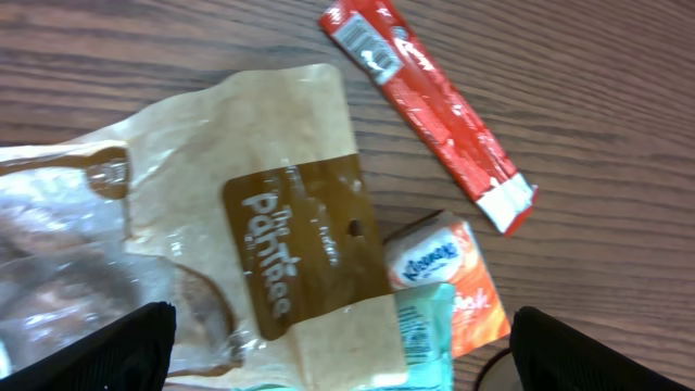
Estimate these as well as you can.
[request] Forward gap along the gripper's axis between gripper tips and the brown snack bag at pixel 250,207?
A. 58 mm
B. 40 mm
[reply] A. 58 mm
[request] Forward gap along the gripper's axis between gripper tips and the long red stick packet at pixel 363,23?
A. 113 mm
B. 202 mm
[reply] A. 113 mm
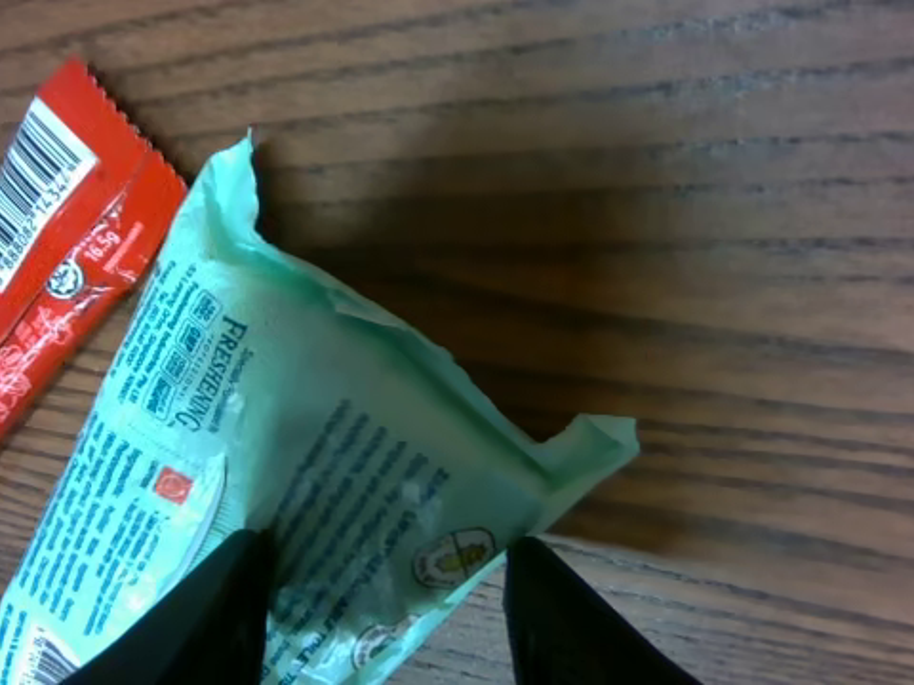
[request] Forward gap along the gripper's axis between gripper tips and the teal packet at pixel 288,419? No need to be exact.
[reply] 6 mm
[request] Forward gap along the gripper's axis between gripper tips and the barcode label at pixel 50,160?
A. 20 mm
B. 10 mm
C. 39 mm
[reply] C. 39 mm
